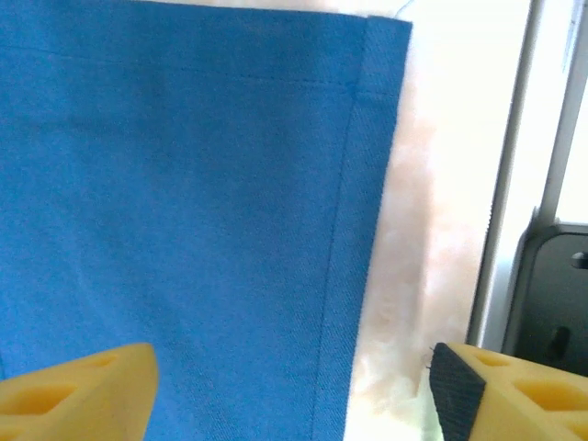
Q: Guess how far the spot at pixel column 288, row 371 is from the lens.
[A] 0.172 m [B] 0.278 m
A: A
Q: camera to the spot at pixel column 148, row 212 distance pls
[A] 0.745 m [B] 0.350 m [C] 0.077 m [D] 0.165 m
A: D
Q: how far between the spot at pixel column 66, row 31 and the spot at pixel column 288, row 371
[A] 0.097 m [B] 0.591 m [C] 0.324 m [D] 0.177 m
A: D
